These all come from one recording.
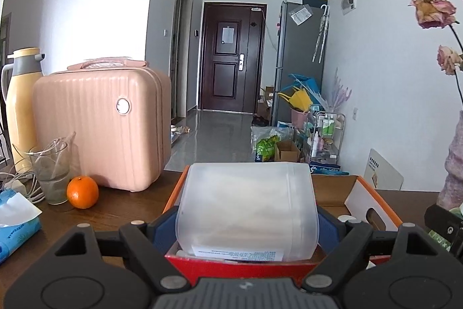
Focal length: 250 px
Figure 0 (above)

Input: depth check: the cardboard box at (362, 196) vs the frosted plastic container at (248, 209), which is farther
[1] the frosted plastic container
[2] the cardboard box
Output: 2
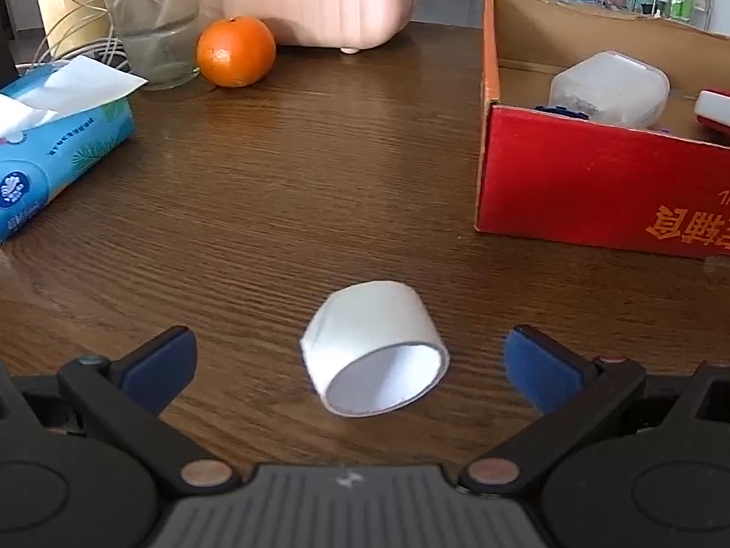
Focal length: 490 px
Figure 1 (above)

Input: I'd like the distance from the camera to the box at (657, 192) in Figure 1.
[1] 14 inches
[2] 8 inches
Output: 2
